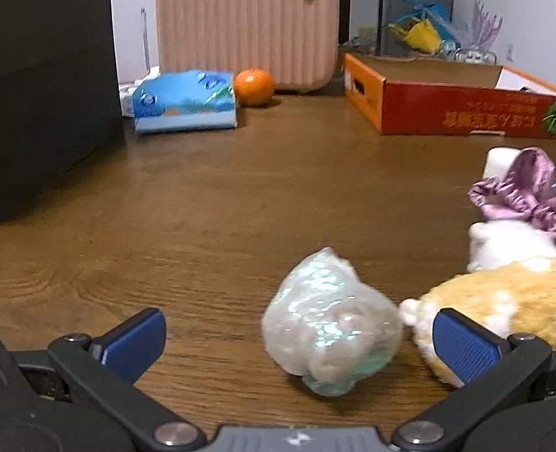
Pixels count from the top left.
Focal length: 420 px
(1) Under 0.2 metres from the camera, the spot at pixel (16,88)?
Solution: no
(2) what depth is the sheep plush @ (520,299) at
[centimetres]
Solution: Maybe 17.7 centimetres.
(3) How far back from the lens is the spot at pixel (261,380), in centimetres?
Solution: It's about 20.6 centimetres away.
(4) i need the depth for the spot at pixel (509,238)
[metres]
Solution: It's about 0.226 metres away.
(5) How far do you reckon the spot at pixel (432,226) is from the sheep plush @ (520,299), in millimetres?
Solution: Best guess: 156 millimetres.
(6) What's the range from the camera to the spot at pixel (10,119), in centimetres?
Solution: It's about 33.9 centimetres away.
